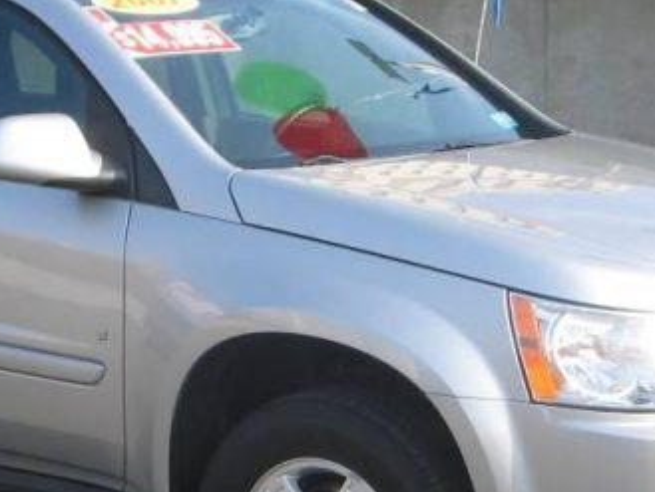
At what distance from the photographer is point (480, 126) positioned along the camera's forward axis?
5.85 meters

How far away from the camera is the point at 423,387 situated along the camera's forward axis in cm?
447

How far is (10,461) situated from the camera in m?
5.31

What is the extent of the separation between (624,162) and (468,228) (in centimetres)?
113

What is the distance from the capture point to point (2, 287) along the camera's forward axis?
17.0 feet

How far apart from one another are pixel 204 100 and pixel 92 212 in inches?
17.4

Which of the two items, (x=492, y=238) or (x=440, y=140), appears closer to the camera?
(x=492, y=238)

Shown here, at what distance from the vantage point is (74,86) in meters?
5.27

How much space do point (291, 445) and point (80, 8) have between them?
1390 mm

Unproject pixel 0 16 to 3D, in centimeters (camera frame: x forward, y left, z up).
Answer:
(544, 90, 63)

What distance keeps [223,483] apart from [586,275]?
1.02m

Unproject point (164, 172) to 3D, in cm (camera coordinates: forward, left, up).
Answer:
(501, 41, 19)

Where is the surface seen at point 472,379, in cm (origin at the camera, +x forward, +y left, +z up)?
(443, -32, -30)

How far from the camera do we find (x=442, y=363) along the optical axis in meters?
4.45

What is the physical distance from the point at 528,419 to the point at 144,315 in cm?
107

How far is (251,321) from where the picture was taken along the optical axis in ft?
15.6

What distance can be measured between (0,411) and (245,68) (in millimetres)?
1148

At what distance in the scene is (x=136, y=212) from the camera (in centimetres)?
502

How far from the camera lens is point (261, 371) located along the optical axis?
16.3ft
